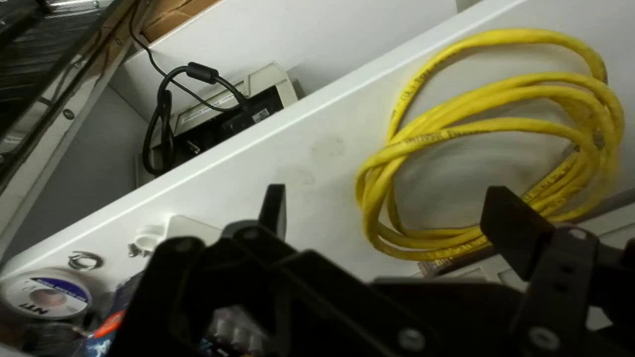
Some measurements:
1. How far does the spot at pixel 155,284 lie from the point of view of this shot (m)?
Approximately 0.090 m
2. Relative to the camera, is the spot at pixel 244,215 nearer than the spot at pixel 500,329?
No
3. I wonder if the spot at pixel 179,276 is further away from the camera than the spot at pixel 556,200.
No
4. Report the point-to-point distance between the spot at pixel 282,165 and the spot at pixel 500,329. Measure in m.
Approximately 0.140 m
